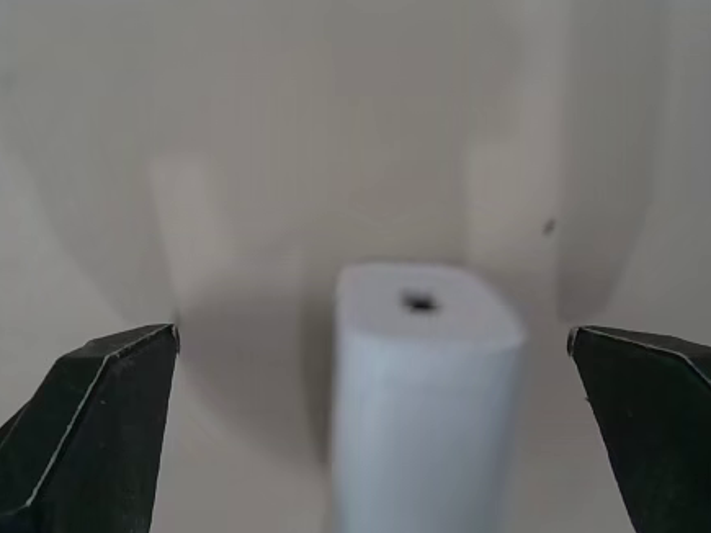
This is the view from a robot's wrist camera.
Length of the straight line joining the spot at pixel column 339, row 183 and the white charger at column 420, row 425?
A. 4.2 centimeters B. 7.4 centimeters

A. 4.2 centimeters

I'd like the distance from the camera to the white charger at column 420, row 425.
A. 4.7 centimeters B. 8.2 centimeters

B. 8.2 centimeters

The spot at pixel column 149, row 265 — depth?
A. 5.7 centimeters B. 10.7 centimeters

B. 10.7 centimeters

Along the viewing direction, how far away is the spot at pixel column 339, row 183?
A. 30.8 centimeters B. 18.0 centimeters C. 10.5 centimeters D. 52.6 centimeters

C. 10.5 centimeters

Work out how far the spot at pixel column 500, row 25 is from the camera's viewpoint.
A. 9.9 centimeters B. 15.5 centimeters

A. 9.9 centimeters

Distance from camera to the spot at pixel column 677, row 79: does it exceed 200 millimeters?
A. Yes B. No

B. No

